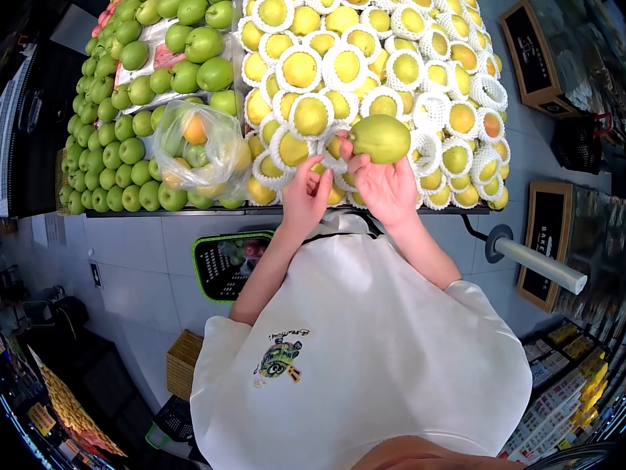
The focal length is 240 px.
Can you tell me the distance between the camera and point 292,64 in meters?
0.350

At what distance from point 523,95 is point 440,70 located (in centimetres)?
168.0

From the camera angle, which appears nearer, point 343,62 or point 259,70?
point 343,62

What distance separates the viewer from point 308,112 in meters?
0.367

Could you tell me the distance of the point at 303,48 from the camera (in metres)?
0.340

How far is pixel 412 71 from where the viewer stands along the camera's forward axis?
1.159ft

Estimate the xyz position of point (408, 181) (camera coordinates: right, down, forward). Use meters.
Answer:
(0.134, -0.074, 0.313)

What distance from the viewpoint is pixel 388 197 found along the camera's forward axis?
1.085 feet

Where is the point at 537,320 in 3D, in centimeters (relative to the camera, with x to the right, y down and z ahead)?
(237.6, 97.4, 158.0)

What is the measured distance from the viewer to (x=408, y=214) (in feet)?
1.141

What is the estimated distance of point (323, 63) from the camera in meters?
0.356

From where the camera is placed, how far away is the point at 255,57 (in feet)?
1.283

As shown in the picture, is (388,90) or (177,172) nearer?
(388,90)

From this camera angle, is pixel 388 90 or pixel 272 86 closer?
pixel 388 90

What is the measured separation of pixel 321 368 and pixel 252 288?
24.2 centimetres

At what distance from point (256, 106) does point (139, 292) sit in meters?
2.045

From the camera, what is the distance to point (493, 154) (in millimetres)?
408

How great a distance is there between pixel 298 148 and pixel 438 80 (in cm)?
32.6

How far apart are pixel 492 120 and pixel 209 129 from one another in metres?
0.635

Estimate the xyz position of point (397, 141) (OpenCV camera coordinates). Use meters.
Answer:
(0.096, -0.105, 0.246)

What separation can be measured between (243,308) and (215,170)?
269 millimetres
